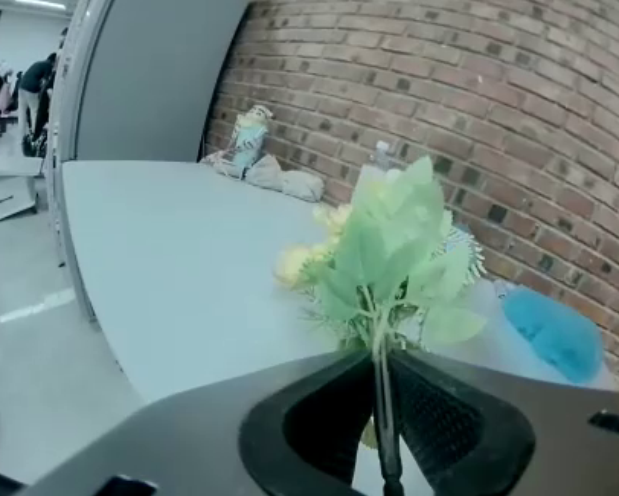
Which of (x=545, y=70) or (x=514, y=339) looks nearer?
(x=514, y=339)

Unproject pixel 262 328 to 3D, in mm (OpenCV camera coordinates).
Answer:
(-45, 74, 213)

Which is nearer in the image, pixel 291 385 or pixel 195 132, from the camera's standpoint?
pixel 291 385

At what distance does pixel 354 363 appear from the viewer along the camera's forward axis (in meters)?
0.091

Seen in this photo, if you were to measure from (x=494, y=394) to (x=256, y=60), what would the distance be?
1.079 meters

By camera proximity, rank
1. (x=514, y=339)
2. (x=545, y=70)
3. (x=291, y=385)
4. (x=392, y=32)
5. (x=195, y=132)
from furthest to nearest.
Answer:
(x=195, y=132)
(x=392, y=32)
(x=545, y=70)
(x=514, y=339)
(x=291, y=385)

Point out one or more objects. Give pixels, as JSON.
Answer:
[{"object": "leaves", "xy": [395, 251]}]

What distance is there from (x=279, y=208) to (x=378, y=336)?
1.500 feet

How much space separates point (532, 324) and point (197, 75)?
1.204m

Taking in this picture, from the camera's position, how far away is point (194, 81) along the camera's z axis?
747 mm

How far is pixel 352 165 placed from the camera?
0.622 metres

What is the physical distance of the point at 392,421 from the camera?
92mm

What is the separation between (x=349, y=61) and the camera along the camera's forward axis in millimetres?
559

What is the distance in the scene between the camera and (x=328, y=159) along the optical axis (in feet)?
2.175

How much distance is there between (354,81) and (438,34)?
0.893 feet

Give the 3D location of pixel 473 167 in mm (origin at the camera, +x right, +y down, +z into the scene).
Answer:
(387, -201, 438)

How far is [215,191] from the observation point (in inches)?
20.55

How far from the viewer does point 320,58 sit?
1.998 feet
